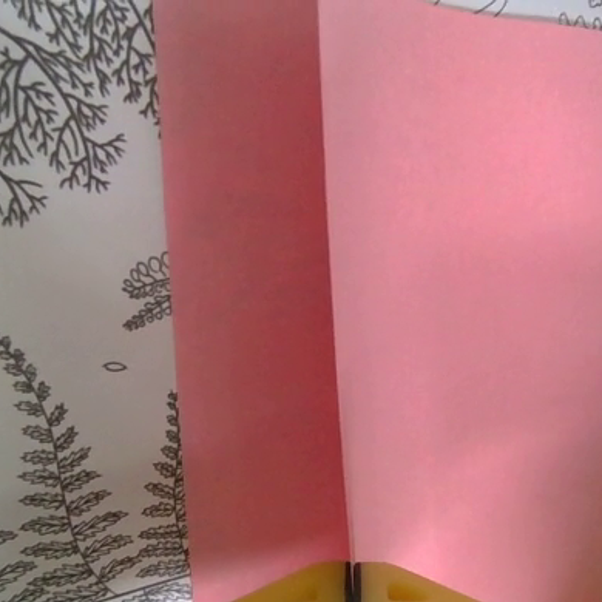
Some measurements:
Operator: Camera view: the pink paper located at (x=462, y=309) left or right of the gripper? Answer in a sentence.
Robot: To line up with the pink paper located at (x=462, y=309), the gripper must shift right.
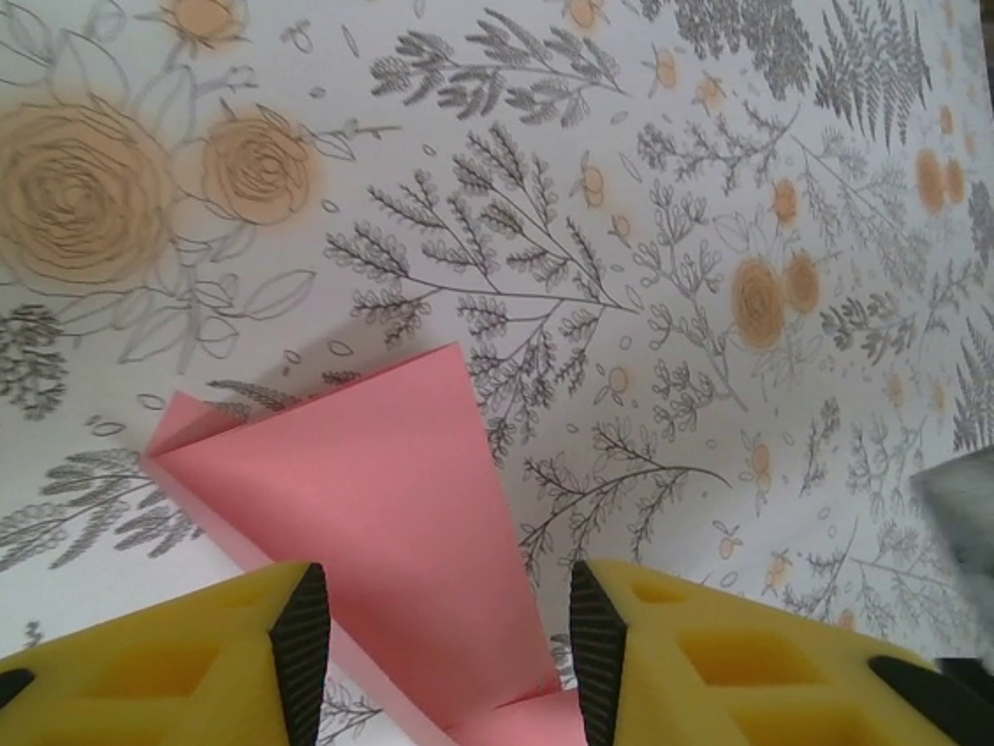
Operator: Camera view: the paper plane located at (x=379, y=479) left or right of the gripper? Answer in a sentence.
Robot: To line up with the paper plane located at (x=379, y=479), the gripper must shift left.
